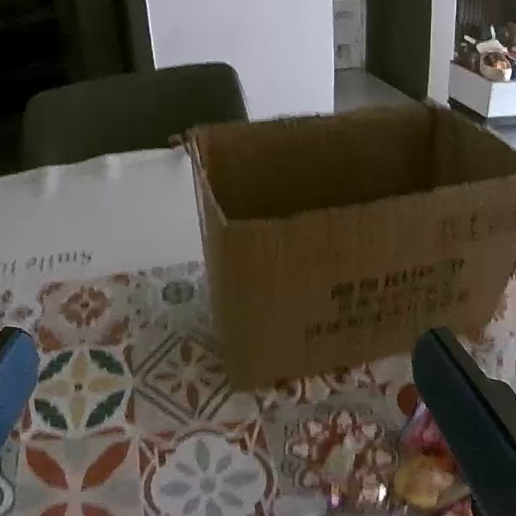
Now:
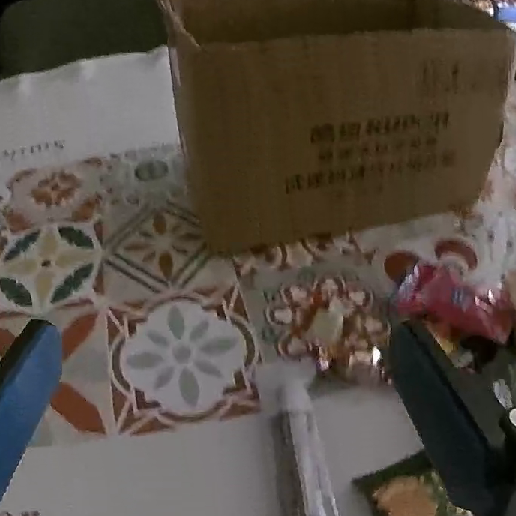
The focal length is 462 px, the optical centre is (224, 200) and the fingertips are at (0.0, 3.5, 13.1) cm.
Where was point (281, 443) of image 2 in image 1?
out of view
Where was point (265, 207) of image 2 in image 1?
[287, 351]
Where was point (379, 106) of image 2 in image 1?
[397, 261]
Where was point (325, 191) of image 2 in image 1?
[344, 334]
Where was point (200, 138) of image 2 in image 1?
[226, 296]
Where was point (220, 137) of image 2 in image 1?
[245, 301]
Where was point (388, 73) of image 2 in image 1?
[406, 233]
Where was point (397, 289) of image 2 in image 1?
[407, 422]
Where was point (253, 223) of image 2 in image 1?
[274, 366]
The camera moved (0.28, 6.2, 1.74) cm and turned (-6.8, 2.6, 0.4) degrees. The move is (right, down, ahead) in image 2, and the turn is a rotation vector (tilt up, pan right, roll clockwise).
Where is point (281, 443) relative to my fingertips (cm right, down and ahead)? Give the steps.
Same point in image 1: out of view, so can't triangulate
Estimated depth ≈ 21.2 cm
Right of the camera ≈ 2.9 cm
Down from the camera ≈ 12.4 cm
From the fingertips = (right, down, depth) − fingertips = (2.9, 12.4, 21.2) − (0.0, 3.5, 13.1) = (2.9, 8.9, 8.1) cm
Between the fingers? no
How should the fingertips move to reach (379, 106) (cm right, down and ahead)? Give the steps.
Same point in image 1: (397, 261)
Lens distortion: too large to triangulate
Estimated depth ≈ 26.5 cm
Right of the camera ≈ 9.4 cm
Down from the camera ≈ -5.7 cm
From the fingertips = (right, down, depth) − fingertips = (9.4, -5.7, 26.5) − (0.0, 3.5, 13.1) = (9.4, -9.2, 13.4) cm
Between the fingers? no
